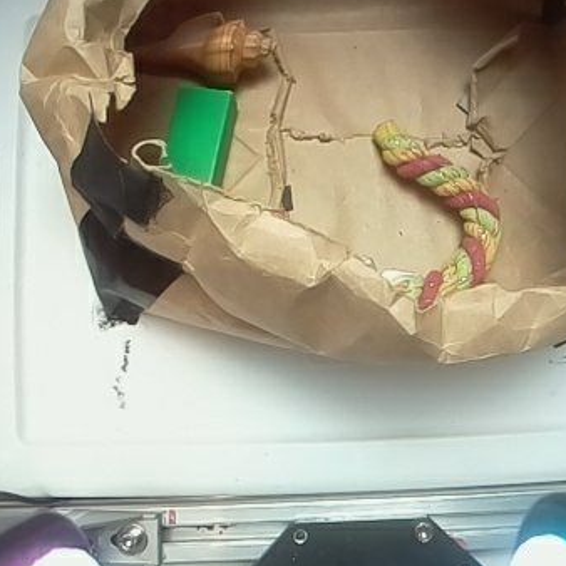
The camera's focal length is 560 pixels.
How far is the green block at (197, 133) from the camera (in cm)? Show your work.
True size ~ 3.3 cm
Edges: (169, 128), (231, 140)
Size in pixels = sqrt((231 - 169)**2 + (140 - 128)**2) = 63 px
Depth = focal length * true size / size in pixels = 560 * 3.3 / 63 = 29.3 cm
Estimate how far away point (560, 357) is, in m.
0.287
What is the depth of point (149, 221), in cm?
19.9
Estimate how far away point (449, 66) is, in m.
0.301
